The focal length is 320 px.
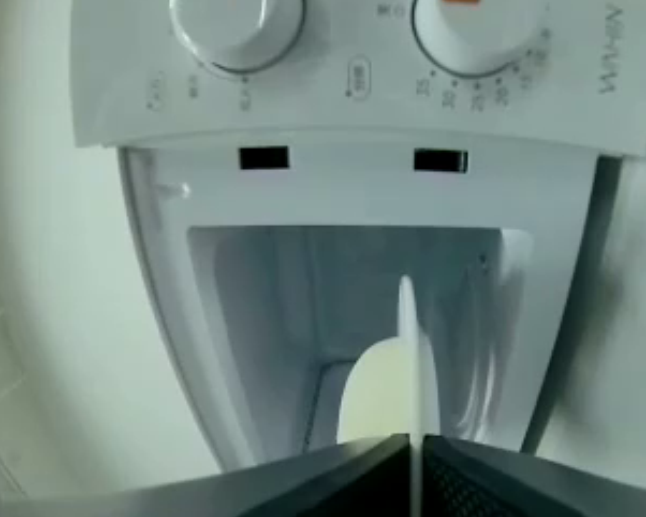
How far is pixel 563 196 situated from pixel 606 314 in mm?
77

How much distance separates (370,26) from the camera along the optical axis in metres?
0.103

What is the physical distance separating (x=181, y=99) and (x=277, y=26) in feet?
0.148

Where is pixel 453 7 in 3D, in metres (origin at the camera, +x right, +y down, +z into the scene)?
(0.035, -0.079, 0.081)

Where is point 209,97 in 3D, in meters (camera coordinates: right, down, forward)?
(-0.044, -0.058, 0.118)

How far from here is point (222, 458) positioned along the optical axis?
23.3 cm

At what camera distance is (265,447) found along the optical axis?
0.254 meters

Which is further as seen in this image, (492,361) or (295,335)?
(295,335)

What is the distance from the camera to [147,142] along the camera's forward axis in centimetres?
13.6

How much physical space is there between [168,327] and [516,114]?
0.682ft

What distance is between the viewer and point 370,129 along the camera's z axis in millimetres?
121

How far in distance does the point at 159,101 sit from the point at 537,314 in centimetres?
21.1

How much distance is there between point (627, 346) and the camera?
0.373 feet

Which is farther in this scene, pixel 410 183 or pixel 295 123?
pixel 410 183

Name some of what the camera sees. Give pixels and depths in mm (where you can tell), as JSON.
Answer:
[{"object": "microwave", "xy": [372, 58], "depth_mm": 107}, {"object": "plate", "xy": [408, 378]}]

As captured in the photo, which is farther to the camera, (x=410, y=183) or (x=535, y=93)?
(x=410, y=183)

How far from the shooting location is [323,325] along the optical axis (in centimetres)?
47.9

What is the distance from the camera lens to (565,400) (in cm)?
16.8
